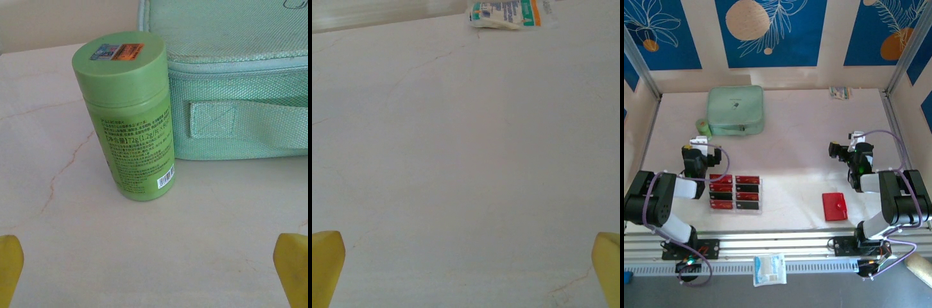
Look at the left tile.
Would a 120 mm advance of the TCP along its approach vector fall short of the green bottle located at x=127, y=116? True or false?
False
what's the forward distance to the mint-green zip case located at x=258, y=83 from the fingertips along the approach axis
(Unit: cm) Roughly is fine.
9 cm
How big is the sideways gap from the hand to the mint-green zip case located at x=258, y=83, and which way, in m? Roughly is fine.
Right by 0.07 m
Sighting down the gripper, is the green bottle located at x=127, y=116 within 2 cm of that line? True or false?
False
